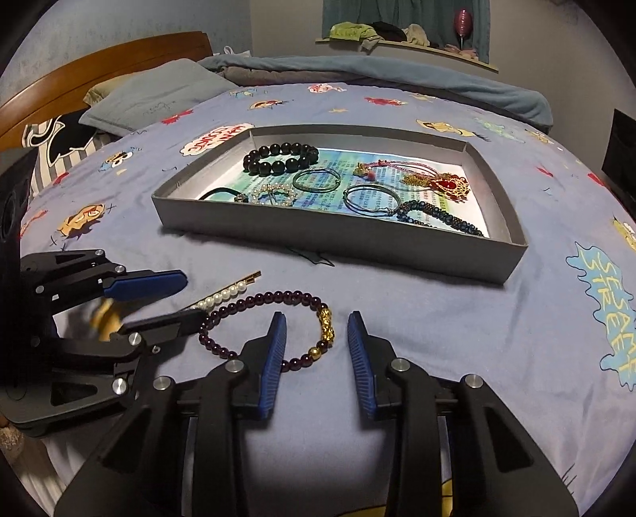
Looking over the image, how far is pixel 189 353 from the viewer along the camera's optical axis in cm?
11.2

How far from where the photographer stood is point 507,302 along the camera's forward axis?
117mm

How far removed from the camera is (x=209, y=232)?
18.3 centimetres

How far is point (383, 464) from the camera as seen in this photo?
0.229ft

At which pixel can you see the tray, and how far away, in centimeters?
[342, 239], 14.6 centimeters

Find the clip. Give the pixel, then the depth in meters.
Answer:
[227,294], 0.137 meters

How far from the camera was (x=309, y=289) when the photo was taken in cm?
13.8

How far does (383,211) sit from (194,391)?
6.98 inches

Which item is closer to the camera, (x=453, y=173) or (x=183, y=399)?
(x=183, y=399)

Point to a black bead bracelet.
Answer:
(278, 157)

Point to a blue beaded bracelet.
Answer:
[433,215]

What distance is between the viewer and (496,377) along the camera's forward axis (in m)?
0.086

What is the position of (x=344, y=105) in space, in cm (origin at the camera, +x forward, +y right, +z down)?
(52.6, 7.4, -39.0)

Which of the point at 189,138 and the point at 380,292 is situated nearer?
the point at 380,292

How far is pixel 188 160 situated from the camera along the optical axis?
32.9 centimetres

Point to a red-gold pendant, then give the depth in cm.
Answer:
[445, 183], 21.2 cm

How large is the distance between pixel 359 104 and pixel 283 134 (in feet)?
1.221

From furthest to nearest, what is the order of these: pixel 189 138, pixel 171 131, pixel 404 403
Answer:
pixel 171 131 > pixel 189 138 > pixel 404 403

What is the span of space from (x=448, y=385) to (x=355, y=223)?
9.5 cm

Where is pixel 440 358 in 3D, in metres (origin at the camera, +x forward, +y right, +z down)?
(0.100, 0.060, 0.047)

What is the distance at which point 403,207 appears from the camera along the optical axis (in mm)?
190

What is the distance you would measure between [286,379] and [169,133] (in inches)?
24.84
